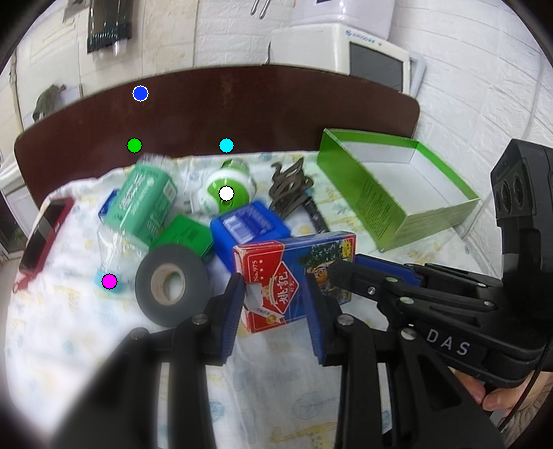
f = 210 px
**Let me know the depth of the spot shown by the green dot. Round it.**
0.25 m.

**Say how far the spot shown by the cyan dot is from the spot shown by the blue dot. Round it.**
0.16 m.

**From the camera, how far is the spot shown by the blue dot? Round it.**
0.20 m.

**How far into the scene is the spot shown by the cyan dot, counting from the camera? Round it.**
0.31 m.

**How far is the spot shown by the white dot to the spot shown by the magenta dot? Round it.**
0.16 m.

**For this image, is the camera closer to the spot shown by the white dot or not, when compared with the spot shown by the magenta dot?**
No.

